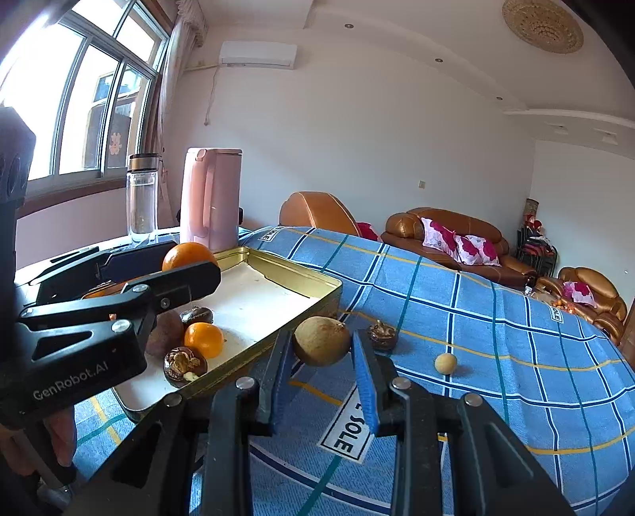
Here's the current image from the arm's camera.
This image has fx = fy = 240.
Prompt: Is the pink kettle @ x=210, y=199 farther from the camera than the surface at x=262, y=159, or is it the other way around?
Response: surface at x=262, y=159

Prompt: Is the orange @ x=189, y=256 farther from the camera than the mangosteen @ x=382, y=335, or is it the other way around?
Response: mangosteen

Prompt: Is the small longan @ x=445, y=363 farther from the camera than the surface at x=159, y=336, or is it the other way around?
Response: small longan @ x=445, y=363

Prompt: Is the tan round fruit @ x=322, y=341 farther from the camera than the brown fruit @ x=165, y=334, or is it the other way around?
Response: brown fruit

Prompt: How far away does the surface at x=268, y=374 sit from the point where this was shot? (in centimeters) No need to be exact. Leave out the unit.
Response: 8

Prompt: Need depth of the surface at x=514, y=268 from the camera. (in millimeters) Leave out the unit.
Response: 2462

